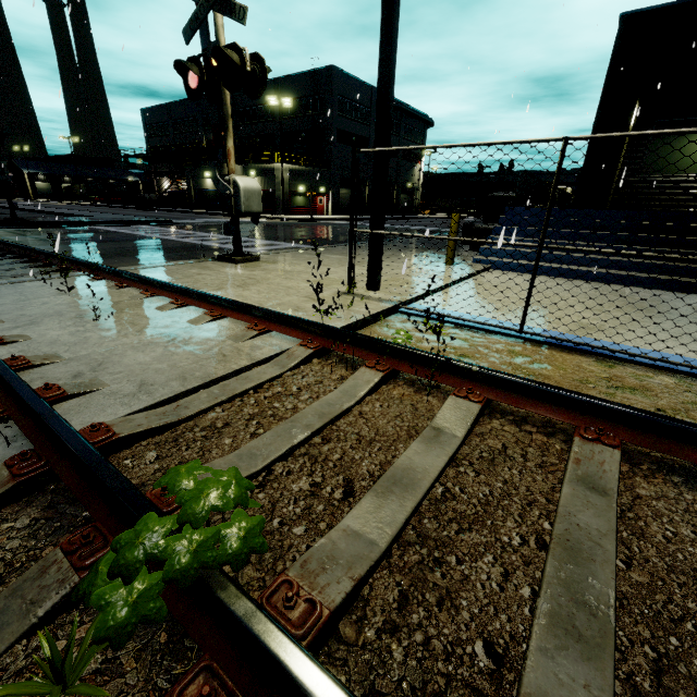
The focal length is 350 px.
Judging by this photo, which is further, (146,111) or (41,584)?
(146,111)

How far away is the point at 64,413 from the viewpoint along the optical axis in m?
2.23

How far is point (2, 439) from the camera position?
198cm

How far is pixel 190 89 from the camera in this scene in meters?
7.05

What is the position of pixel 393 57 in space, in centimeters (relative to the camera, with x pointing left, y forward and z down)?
(-59, 457, -382)

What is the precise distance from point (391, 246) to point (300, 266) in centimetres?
538

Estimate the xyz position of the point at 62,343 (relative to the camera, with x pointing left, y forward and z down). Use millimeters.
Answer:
(2687, 3275, -46)

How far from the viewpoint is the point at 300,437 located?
210 centimetres

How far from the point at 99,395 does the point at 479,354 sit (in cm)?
343

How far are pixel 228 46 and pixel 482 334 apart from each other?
22.0 ft

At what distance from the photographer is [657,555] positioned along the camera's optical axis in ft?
4.91

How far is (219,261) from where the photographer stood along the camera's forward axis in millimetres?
7895

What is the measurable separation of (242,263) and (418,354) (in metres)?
6.14

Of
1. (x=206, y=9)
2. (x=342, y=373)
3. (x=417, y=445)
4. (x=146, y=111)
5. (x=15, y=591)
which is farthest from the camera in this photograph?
(x=146, y=111)

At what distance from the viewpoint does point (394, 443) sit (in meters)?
2.16

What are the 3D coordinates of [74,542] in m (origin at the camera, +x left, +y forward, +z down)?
(1.03, 1.32, 0.73)

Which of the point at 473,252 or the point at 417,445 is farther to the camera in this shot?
the point at 473,252

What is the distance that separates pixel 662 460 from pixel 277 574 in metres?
2.28

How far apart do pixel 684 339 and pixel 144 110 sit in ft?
253

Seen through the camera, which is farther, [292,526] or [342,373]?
[342,373]

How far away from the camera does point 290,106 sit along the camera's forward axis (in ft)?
137

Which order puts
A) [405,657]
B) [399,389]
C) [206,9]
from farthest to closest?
[206,9] → [399,389] → [405,657]

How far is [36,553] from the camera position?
1409mm
